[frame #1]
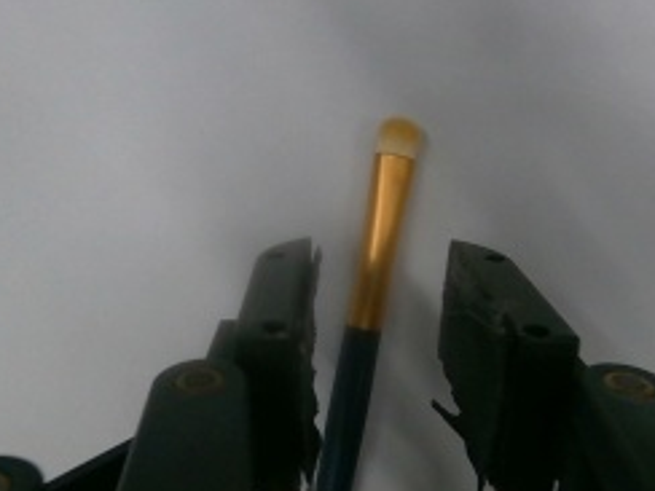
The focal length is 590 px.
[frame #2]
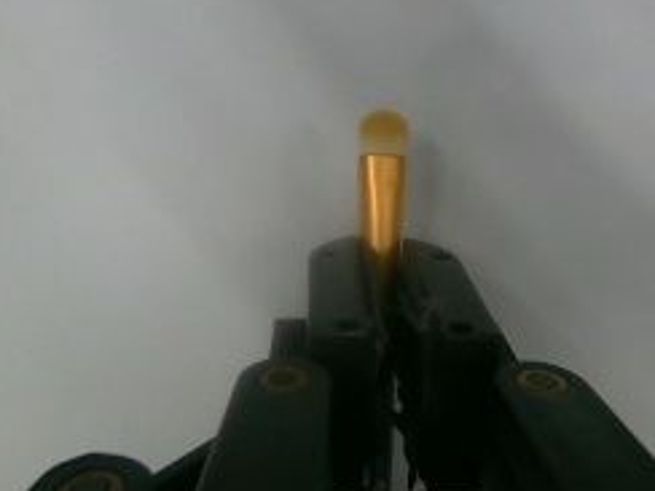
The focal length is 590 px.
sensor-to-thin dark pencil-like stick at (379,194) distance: 9 centimetres
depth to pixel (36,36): 12 centimetres
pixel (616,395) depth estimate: 13 centimetres
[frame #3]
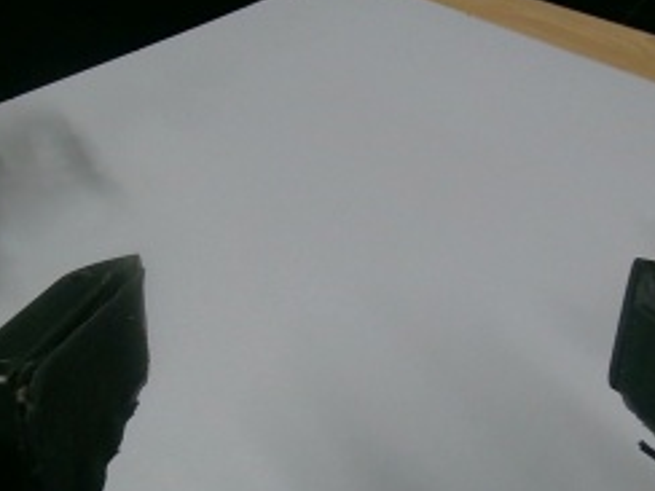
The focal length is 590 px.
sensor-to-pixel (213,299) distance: 32 centimetres
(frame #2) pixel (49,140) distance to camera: 12 centimetres
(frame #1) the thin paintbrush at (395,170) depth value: 12 centimetres
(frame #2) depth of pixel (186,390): 12 centimetres
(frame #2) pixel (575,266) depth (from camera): 13 centimetres
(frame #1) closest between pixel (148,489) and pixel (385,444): Pixel (148,489)
